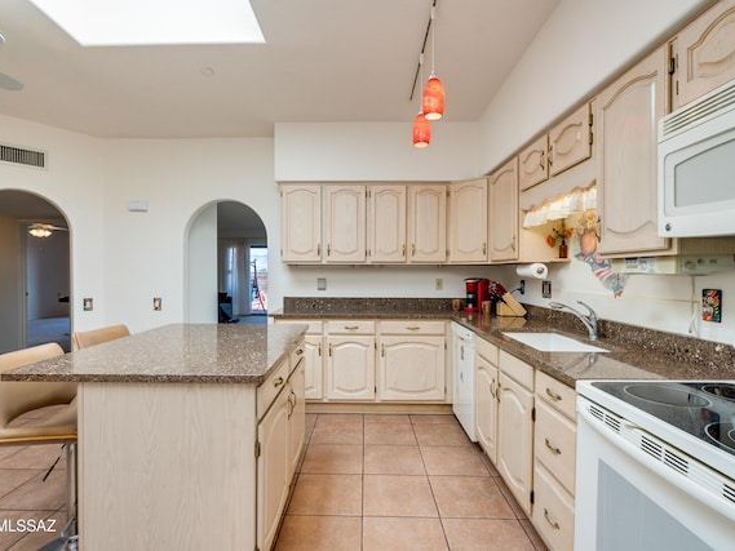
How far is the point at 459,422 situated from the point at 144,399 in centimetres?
241

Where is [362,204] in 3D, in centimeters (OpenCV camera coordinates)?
(-6, -68, 329)

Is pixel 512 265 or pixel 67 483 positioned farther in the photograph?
pixel 512 265

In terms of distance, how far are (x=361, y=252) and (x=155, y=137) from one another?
2548 mm

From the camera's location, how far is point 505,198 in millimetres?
2768

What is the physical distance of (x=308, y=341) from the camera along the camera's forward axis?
10.0 ft

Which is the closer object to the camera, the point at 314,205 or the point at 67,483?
the point at 67,483

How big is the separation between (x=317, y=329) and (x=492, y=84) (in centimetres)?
243

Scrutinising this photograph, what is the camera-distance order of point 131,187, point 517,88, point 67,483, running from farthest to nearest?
point 131,187
point 517,88
point 67,483

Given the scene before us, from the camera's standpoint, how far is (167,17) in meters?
2.13

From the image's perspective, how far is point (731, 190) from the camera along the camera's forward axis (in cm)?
96

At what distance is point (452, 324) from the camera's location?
9.91 feet

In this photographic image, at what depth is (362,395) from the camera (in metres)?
3.07

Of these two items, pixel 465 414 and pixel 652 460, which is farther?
pixel 465 414

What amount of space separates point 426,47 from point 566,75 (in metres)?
0.86

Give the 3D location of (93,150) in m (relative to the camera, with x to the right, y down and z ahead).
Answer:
(-2.90, -1.32, 3.56)

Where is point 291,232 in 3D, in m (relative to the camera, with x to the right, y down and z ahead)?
(-0.73, -0.41, 3.27)

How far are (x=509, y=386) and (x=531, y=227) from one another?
1.25 m

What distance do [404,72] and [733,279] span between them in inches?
85.2

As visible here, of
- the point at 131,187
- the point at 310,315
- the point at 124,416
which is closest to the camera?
the point at 124,416

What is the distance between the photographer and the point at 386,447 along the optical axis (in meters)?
2.51

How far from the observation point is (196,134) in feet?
11.7

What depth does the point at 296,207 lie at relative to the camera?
328 centimetres
